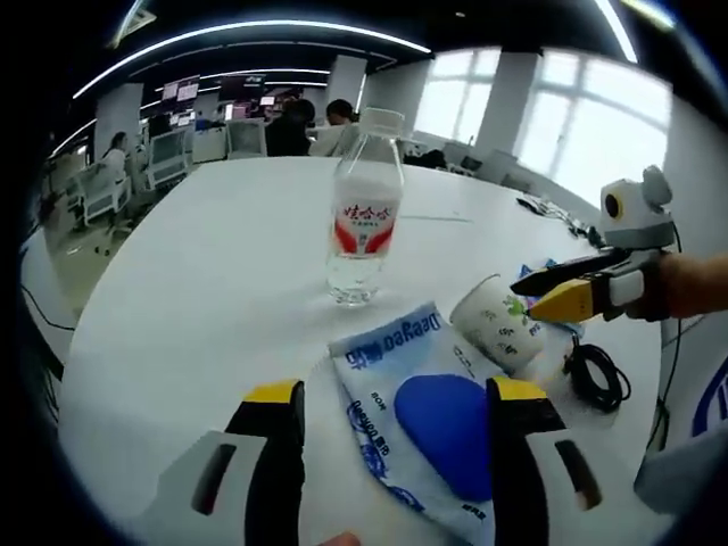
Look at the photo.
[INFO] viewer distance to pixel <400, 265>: 31.3 centimeters
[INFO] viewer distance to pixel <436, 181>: 82.7 centimeters
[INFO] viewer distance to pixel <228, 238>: 28.5 centimeters
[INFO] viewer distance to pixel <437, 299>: 27.3 centimeters
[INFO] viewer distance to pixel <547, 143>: 189.1 centimeters
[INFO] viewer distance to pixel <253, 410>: 7.2 centimeters
